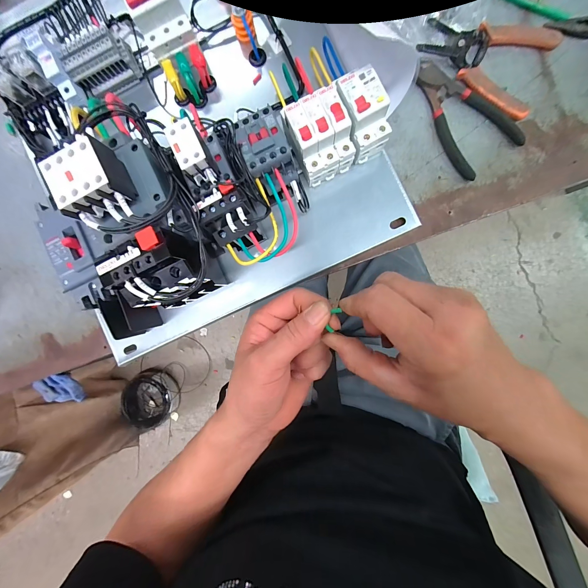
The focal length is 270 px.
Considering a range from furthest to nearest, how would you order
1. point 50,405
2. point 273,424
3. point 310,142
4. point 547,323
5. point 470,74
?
point 547,323 > point 50,405 > point 470,74 > point 310,142 > point 273,424

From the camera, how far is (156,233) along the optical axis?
0.22 m

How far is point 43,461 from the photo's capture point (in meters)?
0.73

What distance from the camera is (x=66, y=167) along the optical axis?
203 millimetres

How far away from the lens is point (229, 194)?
0.24 meters

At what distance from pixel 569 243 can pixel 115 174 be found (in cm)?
124.4

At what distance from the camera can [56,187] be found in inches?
8.00

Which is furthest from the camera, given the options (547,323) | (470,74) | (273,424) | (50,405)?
(547,323)

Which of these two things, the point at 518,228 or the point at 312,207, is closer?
the point at 312,207

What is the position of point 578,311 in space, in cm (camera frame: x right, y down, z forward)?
(92.6, 5.8, 88.2)

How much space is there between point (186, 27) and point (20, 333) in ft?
1.50

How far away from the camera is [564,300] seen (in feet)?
2.88

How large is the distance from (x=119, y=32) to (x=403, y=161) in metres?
0.41

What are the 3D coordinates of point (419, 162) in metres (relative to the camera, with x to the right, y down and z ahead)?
(0.156, -0.164, 0.338)

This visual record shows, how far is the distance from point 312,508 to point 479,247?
3.196 ft

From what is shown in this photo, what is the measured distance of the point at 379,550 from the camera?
8.60 inches

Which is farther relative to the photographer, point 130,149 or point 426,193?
point 426,193

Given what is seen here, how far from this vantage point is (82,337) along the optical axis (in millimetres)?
375

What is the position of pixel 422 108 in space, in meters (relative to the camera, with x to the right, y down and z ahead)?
(0.158, -0.229, 0.334)

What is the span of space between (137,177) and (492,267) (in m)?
1.04

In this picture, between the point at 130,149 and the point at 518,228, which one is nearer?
the point at 130,149

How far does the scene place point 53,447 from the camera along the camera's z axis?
0.76 m

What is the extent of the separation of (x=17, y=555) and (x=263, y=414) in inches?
63.96
